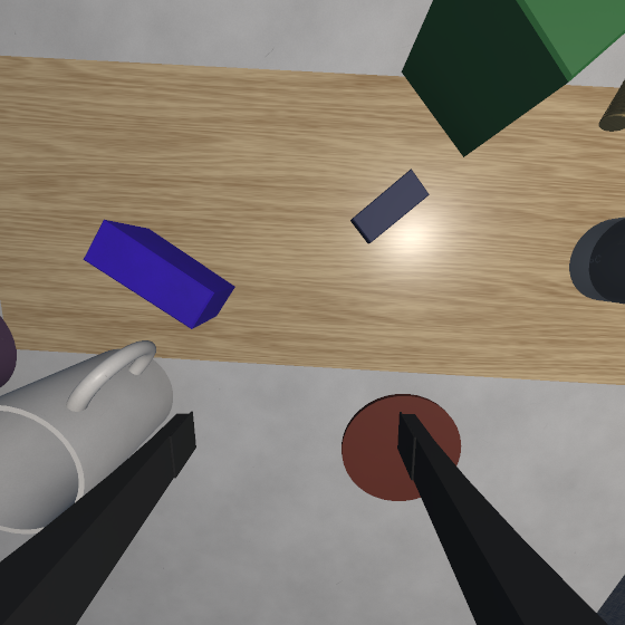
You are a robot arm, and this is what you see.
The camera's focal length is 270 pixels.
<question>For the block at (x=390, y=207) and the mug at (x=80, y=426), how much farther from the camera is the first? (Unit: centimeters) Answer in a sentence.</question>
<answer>Behind the mug at (x=80, y=426), at a greater camera distance, sits the block at (x=390, y=207), by 4.1 cm.</answer>
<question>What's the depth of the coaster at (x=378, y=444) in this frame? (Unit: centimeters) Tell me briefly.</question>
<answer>The depth of the coaster at (x=378, y=444) is 22.9 cm.</answer>
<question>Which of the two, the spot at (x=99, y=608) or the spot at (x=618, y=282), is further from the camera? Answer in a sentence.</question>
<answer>Out of the spot at (x=99, y=608) and the spot at (x=618, y=282), the one further from the camera is the spot at (x=99, y=608).</answer>
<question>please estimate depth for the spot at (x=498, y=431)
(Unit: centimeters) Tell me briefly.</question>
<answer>The spot at (x=498, y=431) sits 22.9 cm from the camera.</answer>
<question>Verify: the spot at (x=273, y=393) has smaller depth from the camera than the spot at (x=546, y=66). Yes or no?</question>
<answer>No.</answer>
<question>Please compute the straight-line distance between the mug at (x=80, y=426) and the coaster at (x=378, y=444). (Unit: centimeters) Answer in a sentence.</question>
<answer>The actual distance between the mug at (x=80, y=426) and the coaster at (x=378, y=444) is close to 20.8 cm.</answer>
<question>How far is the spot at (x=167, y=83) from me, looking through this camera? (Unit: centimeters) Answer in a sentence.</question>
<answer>The spot at (x=167, y=83) lies at roughly 18.4 cm from the camera.</answer>
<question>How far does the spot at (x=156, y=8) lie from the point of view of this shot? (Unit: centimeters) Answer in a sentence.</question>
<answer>From the viewpoint of this photo, the spot at (x=156, y=8) is 17.7 cm away.</answer>
